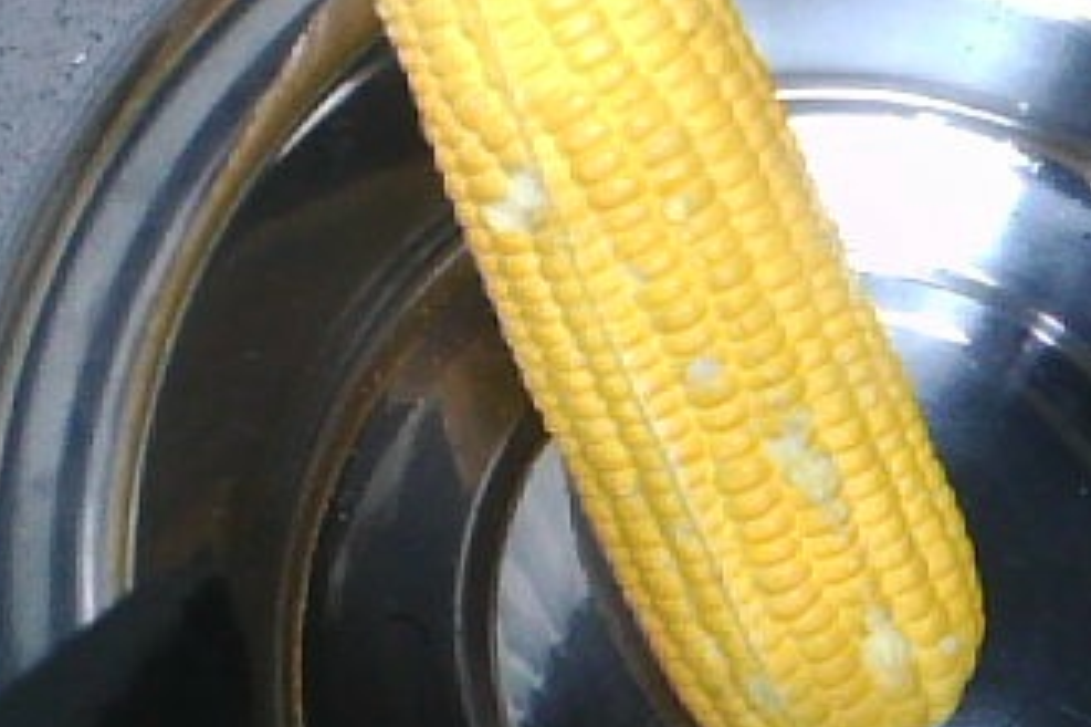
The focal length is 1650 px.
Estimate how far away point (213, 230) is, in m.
0.23
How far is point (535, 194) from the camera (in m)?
0.22
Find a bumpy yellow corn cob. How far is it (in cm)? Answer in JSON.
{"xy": [698, 336], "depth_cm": 22.1}
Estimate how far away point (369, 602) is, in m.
0.27
